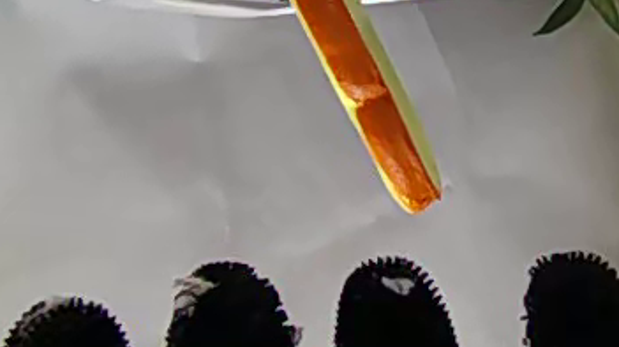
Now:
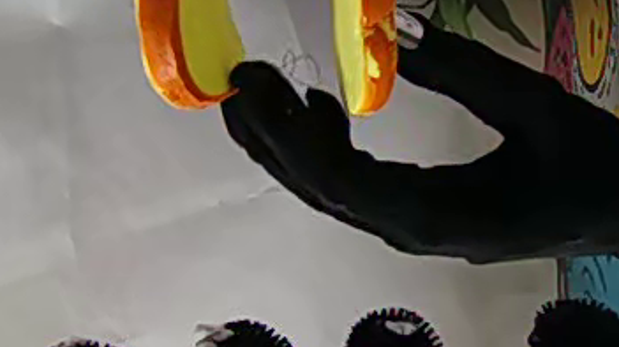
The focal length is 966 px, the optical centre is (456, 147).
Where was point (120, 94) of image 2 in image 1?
[267, 122]
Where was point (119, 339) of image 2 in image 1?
out of view
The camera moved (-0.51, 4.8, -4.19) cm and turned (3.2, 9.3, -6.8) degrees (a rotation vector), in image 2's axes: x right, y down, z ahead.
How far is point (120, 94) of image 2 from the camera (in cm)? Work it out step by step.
Same point in image 1: (267, 122)
Lens distortion: small
Corrected for the turn = (267, 122) rotated by (-3.2, -9.3, 6.8) degrees = (99, 143)
Disparity in y = 143 - 94 = 49 px
Pixels from centre = 143 - 147 = -4 px
Depth = (focal length · move down - pixels from centre · move ahead) / disparity = (966 · 4.8 - (-4) · (-4.19)) / 49 = (4636.8 - 16.76) / 49 = 4620.04 / 49 = 94.3 cm
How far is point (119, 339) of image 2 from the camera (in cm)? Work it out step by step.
Same point in image 1: out of view, so can't triangulate
Estimated depth ≈ 88.1 cm
